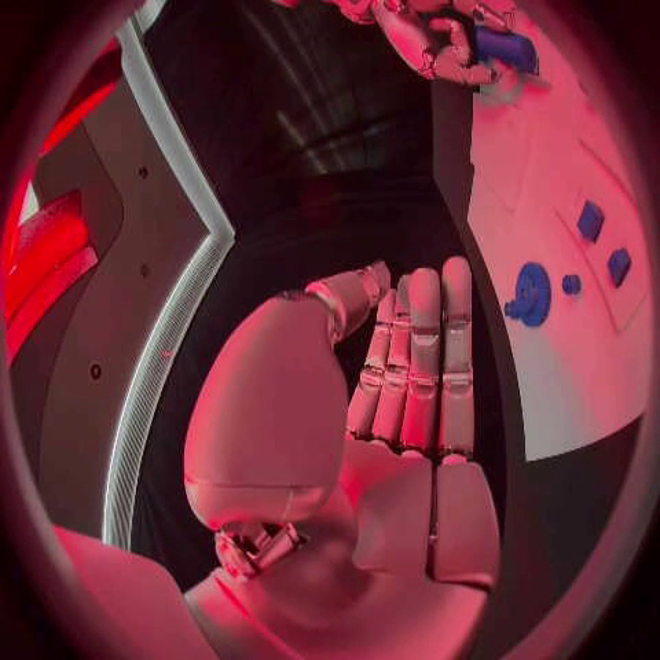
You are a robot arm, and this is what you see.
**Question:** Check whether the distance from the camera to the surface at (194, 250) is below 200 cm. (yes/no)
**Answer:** Yes

